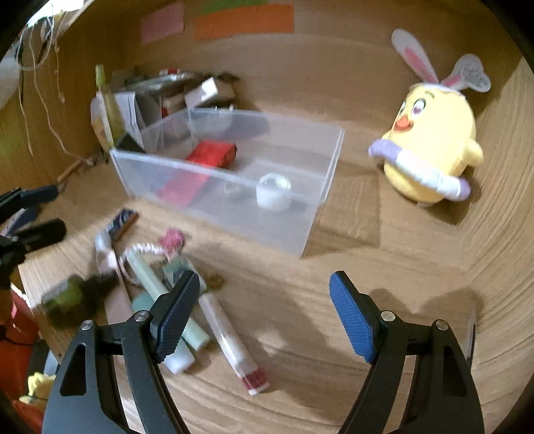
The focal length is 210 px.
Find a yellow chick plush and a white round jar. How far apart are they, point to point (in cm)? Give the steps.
Yellow chick plush: at (431, 144), depth ≈ 16.6 cm
White round jar: at (274, 192), depth ≈ 14.2 cm
Gap across the image ≈ 19.9 cm
Depth gap = 16.6 − 14.2 = 2.4 cm
Distance = √(gap across the image² + depth gap²) = √(19.9² + 2.4²) = 20.0 cm
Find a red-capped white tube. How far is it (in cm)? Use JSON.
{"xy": [230, 337], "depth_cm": 12.6}
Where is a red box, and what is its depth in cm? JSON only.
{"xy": [210, 154], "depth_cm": 27.6}
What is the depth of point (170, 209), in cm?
23.4
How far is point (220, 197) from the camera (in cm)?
17.5
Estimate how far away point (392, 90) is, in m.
0.248
